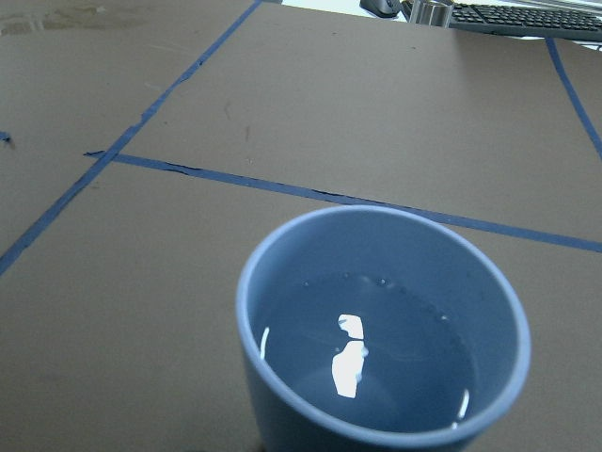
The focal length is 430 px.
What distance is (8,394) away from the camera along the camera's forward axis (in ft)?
0.651

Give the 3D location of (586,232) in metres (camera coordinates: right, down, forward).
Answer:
(0.201, 0.005, 0.307)

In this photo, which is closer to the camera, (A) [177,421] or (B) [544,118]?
(A) [177,421]

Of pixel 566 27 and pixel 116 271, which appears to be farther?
pixel 566 27

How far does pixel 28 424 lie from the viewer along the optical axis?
19.0cm

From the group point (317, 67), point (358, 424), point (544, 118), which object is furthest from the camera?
point (317, 67)

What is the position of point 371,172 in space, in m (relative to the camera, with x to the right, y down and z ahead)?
(0.054, -0.041, 0.342)

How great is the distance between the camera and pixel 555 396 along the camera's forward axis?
8.51 inches

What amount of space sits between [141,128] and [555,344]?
1.104ft

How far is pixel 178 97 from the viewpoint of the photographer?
410 millimetres

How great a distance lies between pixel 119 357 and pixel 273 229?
12.0cm

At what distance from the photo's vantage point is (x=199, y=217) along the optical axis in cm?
29.2

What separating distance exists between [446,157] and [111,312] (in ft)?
0.913

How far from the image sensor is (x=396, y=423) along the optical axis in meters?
0.173

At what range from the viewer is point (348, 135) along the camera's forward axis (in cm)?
38.0

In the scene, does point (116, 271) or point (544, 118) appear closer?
point (116, 271)

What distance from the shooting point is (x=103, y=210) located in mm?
290

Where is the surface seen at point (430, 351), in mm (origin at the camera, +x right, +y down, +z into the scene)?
(48, 48, 163)

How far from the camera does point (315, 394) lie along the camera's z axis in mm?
182

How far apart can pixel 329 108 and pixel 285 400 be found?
34.0 centimetres

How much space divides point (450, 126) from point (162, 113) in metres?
0.262

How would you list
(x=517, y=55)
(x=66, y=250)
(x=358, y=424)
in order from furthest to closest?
(x=517, y=55)
(x=66, y=250)
(x=358, y=424)

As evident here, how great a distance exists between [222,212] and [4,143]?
7.53 inches
